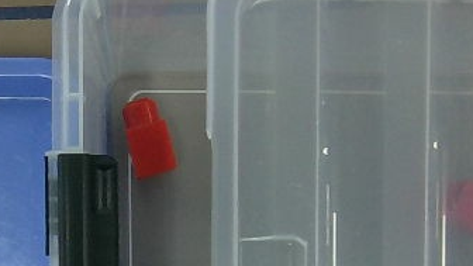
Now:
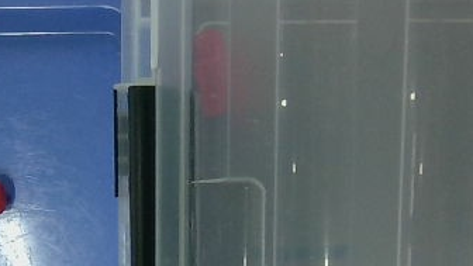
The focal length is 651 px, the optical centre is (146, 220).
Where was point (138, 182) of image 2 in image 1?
[68, 241]
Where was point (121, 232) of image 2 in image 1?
out of view
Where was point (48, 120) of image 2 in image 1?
out of view
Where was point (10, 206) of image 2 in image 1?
out of view
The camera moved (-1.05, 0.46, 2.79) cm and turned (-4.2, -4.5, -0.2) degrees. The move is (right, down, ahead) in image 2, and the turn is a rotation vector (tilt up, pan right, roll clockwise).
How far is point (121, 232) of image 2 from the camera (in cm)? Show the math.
Match in image 1: out of view, so can't triangulate
Depth ≈ 33.1 cm
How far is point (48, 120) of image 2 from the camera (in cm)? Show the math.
Match in image 1: out of view, so can't triangulate
Depth ≈ 48.6 cm
